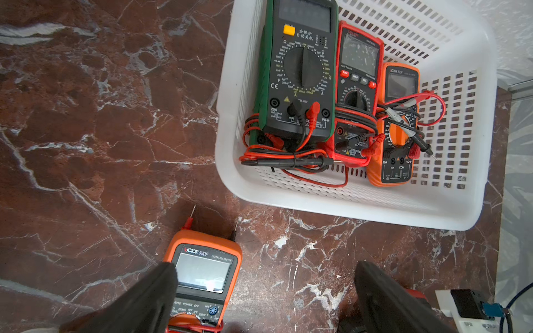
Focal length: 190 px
Input: If the green-edged black multimeter at column 298, row 39 were in the middle of the frame, which direction, right or left, would the camera turn to put the orange meter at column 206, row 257 there instead?
Output: left
Input: Coming at the red-cased multimeter at column 359, row 49 from the side opposite the orange meter: is that the left or right in the camera image?
Output: right
Input: If the image is read out row by row starting from the top, is the green-edged black multimeter at column 298, row 39 reached after the orange meter?
Output: no
Input: Is a leftward sweep from the image centre the one that risks meeting the basket at column 435, row 36?
Output: no
